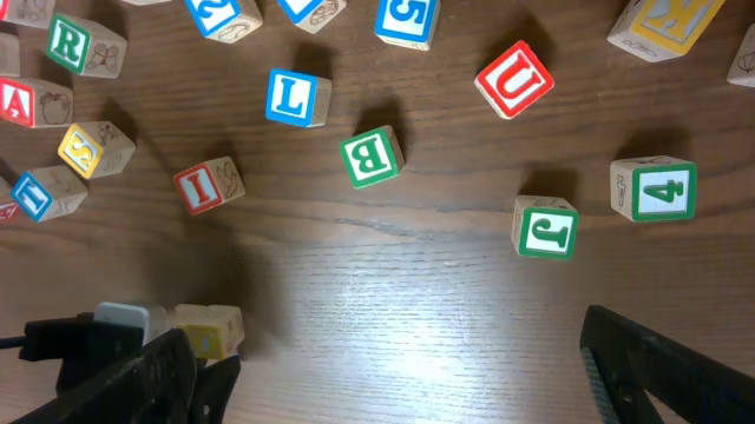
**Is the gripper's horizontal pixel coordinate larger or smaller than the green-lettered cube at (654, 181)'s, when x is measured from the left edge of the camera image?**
Smaller

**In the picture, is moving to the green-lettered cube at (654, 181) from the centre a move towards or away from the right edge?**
Towards

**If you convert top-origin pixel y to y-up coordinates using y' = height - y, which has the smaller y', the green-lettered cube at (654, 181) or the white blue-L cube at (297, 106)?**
The green-lettered cube

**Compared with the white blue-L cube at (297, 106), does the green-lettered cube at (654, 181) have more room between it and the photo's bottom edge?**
No

